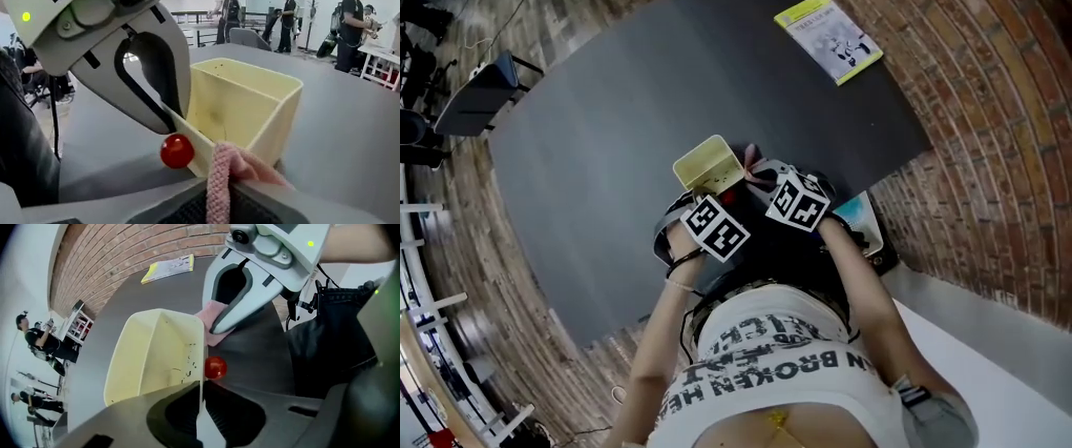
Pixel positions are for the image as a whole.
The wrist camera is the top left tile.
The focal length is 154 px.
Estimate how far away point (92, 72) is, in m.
0.089
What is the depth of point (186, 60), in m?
0.143
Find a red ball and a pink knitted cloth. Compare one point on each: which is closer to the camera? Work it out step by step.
Red ball: at (177, 150), depth ≈ 11.9 cm
Pink knitted cloth: at (220, 220), depth ≈ 6.1 cm
Depths: 6.1 < 11.9
Closer to the camera: pink knitted cloth
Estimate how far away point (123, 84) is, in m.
0.106
